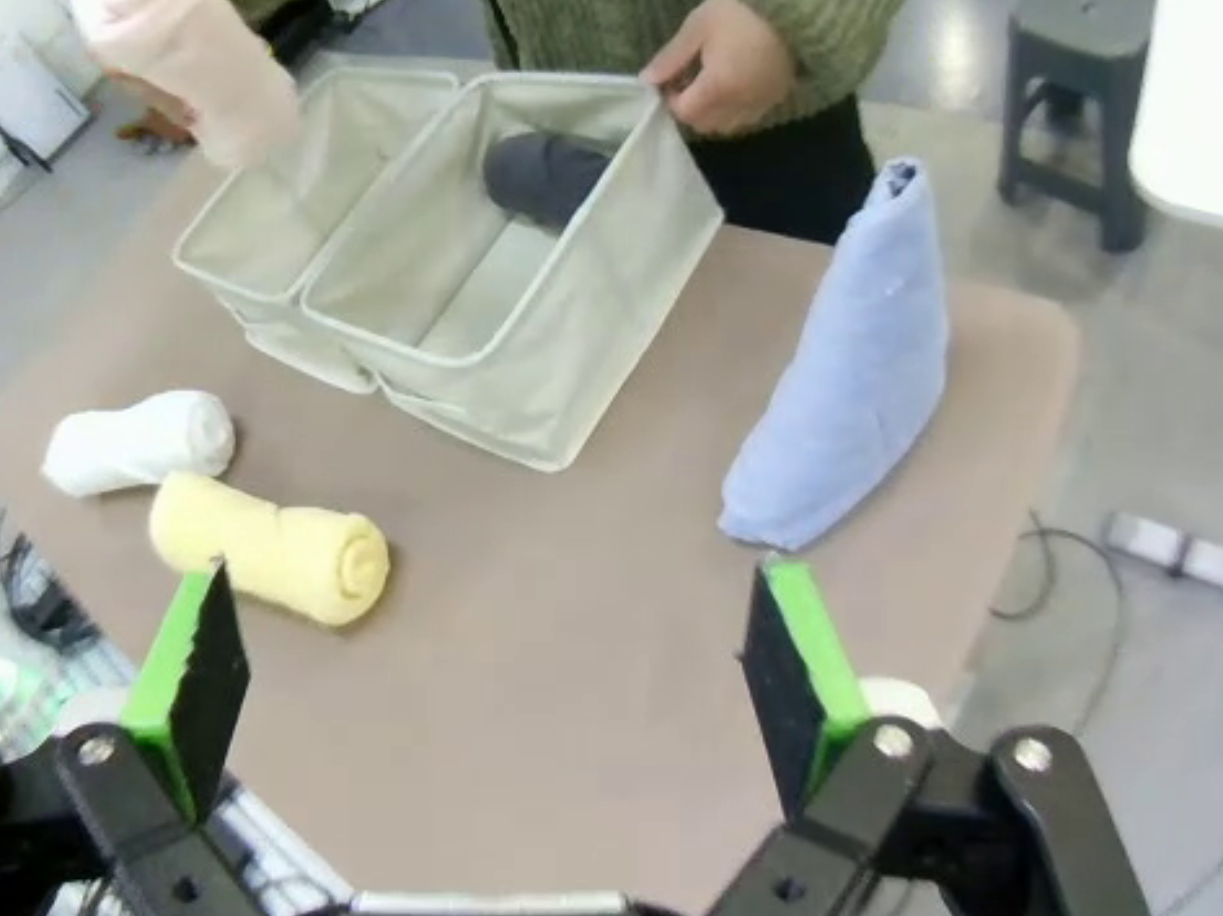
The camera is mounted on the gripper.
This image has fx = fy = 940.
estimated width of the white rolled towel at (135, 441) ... 7.9 cm
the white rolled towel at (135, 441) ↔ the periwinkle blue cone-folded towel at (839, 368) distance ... 64.0 cm
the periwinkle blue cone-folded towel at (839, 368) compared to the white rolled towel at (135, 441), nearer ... the periwinkle blue cone-folded towel
